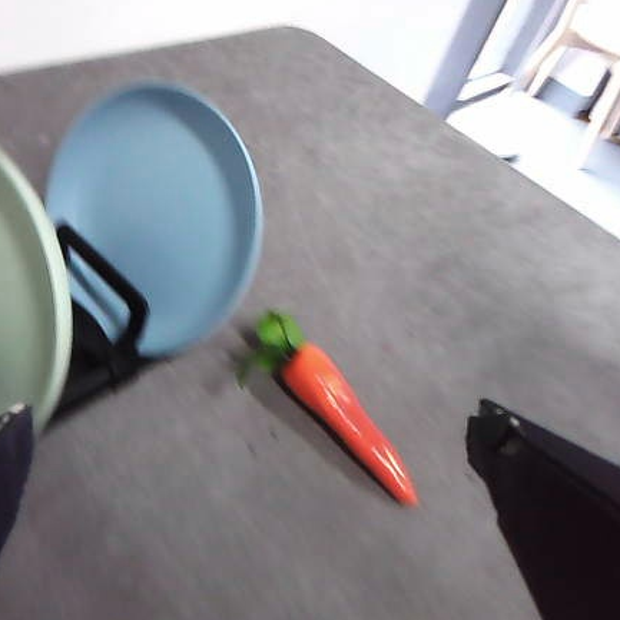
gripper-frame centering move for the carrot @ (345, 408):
Right 7 centimetres, down 19 centimetres
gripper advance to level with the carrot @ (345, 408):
33 centimetres
